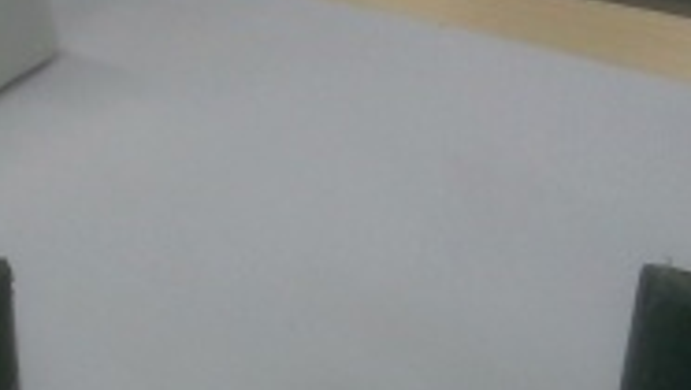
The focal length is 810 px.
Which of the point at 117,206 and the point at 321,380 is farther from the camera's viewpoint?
the point at 117,206

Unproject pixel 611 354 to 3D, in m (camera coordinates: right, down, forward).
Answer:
(0.084, 0.052, 0.268)

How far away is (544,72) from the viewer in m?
0.401

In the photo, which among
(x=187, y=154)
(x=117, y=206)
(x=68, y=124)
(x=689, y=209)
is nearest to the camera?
(x=689, y=209)

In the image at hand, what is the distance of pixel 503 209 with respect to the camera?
32.6 cm

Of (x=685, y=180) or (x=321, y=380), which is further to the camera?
(x=685, y=180)

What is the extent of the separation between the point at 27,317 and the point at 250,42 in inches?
8.35

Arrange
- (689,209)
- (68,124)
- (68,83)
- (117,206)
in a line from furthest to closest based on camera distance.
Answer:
(68,83) → (68,124) → (117,206) → (689,209)

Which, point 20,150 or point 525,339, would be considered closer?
point 525,339

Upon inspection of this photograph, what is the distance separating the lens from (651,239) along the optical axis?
0.308 meters

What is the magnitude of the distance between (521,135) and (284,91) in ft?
0.383

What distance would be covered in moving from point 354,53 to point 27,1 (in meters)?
0.175

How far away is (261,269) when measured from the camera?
0.307 metres

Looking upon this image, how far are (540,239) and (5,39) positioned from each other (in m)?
0.289

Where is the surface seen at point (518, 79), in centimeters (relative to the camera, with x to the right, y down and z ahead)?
(8.0, -5.4, 39.9)

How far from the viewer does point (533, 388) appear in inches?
10.20

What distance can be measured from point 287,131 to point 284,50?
7.7cm

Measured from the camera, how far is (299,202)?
338 millimetres

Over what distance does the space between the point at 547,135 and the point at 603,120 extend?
26 mm

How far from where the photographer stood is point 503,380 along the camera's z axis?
0.860 ft

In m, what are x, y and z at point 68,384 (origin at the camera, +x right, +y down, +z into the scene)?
(-0.097, 0.066, 0.269)

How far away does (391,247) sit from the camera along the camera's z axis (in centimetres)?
31.3

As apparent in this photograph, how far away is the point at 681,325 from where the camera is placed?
0.299 feet
